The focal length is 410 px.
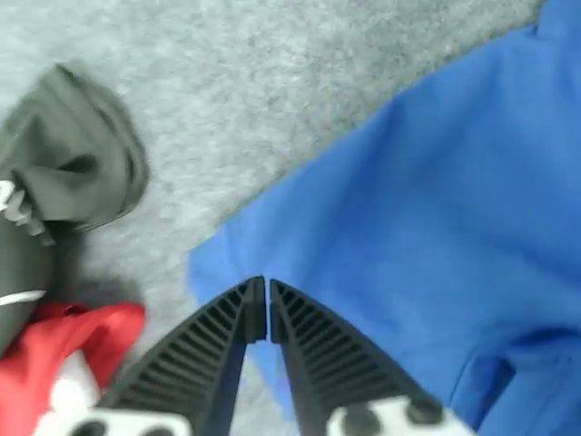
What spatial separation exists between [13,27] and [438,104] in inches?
10.16

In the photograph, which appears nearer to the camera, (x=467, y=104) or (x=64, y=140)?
(x=467, y=104)

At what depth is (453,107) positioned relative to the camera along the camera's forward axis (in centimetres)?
19.5

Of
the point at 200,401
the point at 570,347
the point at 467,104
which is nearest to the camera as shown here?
the point at 200,401

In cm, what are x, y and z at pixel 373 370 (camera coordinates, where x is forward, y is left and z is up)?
(8.9, -1.8, -3.3)

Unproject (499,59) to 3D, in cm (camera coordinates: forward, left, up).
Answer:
(19.1, -9.8, 7.4)

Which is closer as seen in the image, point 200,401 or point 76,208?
point 200,401

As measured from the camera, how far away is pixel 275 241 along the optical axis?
0.197 meters

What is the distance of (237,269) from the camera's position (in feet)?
0.660

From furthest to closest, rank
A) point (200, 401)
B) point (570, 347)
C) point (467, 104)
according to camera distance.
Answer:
point (467, 104) > point (570, 347) > point (200, 401)

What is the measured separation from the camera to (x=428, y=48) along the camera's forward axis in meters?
0.199

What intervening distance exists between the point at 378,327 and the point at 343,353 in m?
0.101

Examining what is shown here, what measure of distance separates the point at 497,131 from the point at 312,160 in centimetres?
8.6

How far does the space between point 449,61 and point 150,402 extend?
192 millimetres

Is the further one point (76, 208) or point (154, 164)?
point (154, 164)

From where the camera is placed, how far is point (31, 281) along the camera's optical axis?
0.196 meters

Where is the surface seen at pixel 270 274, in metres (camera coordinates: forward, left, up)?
(0.197, 0.009, -0.027)

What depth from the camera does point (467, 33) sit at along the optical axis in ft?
0.640

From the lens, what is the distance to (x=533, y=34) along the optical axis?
18.9 cm

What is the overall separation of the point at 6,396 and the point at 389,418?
17.9 cm

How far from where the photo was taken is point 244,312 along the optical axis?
0.383ft

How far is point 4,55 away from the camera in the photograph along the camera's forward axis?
254 mm

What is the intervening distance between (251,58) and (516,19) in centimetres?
12.9
